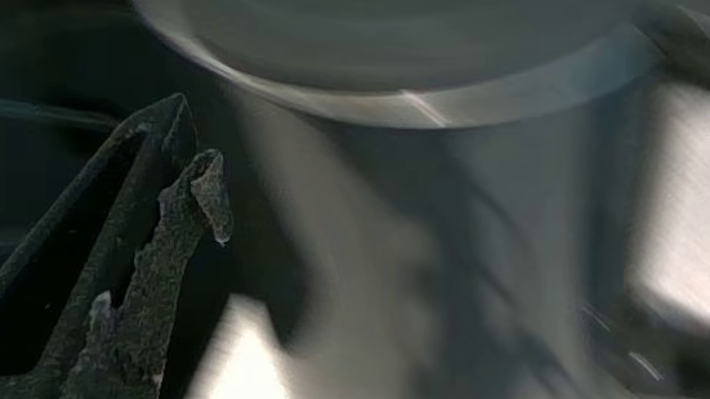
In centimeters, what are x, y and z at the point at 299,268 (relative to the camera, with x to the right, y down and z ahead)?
(-1.4, 1.7, 22.2)

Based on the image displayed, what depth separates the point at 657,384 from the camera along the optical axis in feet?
0.86

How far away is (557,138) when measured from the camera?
18.0 centimetres

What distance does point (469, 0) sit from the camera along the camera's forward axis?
17.7 centimetres

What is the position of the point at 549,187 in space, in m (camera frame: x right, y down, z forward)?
(0.045, -0.003, 0.191)

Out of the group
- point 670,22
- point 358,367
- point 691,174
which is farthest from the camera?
point 691,174

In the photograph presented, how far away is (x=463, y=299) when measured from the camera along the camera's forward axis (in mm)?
215

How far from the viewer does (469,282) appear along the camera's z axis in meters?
0.21

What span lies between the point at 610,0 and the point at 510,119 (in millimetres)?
35

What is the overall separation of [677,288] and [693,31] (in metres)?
0.25

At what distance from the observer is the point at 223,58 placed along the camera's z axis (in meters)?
0.18

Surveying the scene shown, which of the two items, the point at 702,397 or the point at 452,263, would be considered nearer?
the point at 452,263

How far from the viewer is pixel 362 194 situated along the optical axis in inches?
7.41

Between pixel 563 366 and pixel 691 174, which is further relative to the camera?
pixel 691 174

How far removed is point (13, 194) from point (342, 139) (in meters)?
0.33

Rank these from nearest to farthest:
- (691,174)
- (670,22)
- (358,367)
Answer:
(670,22)
(358,367)
(691,174)

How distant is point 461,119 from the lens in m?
0.17

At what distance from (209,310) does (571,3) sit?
10.49 inches

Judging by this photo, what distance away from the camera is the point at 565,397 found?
26.3 centimetres

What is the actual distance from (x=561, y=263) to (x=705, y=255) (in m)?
0.22

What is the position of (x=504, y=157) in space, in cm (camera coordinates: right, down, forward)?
(3.2, -0.9, 17.9)

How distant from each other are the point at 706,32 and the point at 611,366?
133 millimetres
